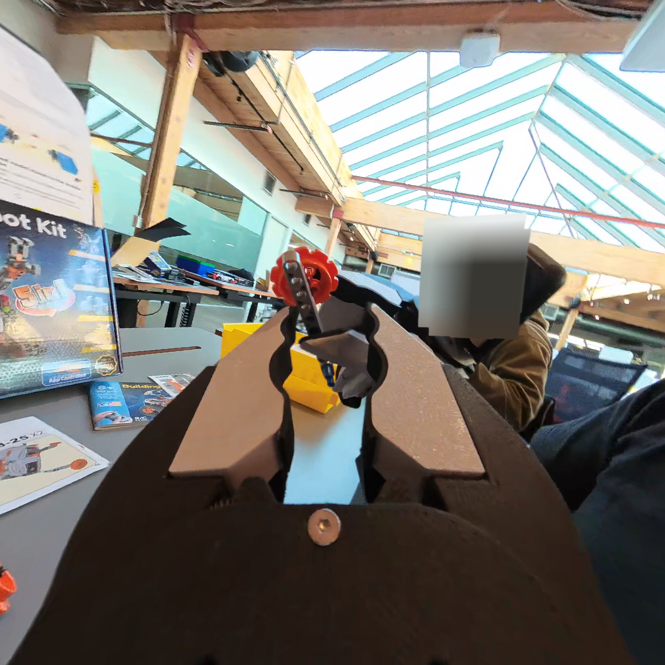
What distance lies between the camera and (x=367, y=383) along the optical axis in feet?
0.627

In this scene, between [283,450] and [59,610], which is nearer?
[59,610]

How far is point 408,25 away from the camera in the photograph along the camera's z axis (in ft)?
6.471

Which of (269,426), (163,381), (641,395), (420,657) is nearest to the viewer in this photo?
(420,657)

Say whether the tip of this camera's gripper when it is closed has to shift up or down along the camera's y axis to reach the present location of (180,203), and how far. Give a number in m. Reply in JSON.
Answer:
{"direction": "up", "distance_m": 2.112}

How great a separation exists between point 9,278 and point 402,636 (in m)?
0.474

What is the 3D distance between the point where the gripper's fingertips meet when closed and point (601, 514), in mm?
295

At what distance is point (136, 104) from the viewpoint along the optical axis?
353.5 cm

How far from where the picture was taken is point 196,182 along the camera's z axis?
4751 millimetres

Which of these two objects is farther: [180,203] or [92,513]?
[180,203]

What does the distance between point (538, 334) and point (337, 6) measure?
2823 millimetres

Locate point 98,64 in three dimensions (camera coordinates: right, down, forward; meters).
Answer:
(-2.600, -2.986, 3.105)

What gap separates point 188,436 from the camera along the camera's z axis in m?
0.071

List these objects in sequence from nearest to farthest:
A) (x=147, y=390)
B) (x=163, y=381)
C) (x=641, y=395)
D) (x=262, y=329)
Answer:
(x=262, y=329)
(x=641, y=395)
(x=147, y=390)
(x=163, y=381)

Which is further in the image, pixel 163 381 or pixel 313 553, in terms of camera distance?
pixel 163 381

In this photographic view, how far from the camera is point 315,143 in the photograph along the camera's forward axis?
4961mm

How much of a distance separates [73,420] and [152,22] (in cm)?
416.9

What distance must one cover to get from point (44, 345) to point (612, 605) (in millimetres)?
584

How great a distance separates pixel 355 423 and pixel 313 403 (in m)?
0.094

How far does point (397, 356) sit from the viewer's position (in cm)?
9.7

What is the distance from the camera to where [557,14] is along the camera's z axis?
169.0 cm

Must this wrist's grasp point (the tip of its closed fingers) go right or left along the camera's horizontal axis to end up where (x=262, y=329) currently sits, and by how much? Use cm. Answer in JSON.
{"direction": "left", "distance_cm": 2.8}

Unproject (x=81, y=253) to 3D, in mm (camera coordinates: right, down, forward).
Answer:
(-347, -109, 386)

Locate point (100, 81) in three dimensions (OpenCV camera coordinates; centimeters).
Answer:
(-262.7, -284.8, 316.6)

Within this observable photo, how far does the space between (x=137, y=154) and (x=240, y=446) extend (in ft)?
16.773

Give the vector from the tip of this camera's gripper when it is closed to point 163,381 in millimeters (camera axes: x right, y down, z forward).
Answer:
(-292, 99, 332)

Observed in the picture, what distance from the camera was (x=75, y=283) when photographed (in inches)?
14.76
